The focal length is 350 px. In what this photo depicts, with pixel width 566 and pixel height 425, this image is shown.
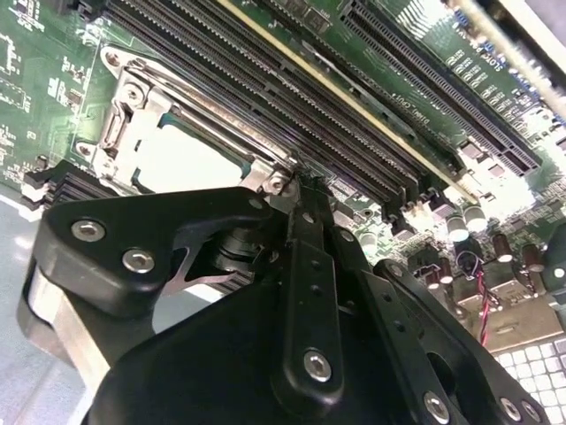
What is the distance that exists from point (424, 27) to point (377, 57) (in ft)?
0.05

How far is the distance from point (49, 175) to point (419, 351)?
180 millimetres

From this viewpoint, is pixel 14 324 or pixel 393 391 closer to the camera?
pixel 393 391

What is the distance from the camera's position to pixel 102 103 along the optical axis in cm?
14.9

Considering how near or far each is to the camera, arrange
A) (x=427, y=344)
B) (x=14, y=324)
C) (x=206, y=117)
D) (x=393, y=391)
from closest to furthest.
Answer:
(x=393, y=391) < (x=427, y=344) < (x=206, y=117) < (x=14, y=324)

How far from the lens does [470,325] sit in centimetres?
18.0

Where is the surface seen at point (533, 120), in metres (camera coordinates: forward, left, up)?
(0.123, -0.090, 0.032)

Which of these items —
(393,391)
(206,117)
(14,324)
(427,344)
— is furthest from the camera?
(14,324)

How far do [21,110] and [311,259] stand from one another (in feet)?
0.51

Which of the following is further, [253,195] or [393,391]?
[253,195]

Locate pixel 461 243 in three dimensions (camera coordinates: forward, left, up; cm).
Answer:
(16.9, -8.7, -1.6)

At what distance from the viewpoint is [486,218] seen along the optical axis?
15.7 centimetres

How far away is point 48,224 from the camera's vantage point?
6.7 cm

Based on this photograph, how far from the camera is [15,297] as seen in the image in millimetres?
177

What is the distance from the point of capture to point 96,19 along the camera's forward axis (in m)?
0.12

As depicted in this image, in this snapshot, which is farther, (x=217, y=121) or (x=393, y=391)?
(x=217, y=121)

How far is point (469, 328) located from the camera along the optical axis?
0.586 feet

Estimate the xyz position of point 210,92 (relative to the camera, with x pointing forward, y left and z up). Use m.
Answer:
(0.135, 0.027, 0.045)

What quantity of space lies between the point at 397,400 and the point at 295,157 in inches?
4.10

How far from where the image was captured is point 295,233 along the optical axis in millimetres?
112

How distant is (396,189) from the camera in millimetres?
149

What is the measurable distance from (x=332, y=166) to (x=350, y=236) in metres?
0.04

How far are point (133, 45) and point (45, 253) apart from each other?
9.3cm
